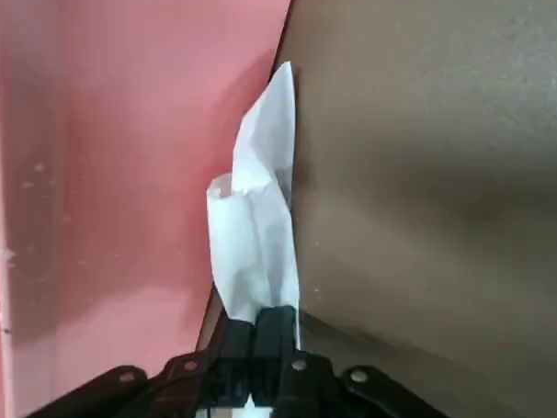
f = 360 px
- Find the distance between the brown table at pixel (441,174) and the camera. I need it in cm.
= 11.8
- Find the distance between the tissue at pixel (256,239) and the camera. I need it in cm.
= 15.1
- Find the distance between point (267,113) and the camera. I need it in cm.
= 14.7
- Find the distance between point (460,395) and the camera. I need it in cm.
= 12.3
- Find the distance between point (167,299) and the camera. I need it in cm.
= 17.6
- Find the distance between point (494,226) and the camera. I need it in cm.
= 11.0
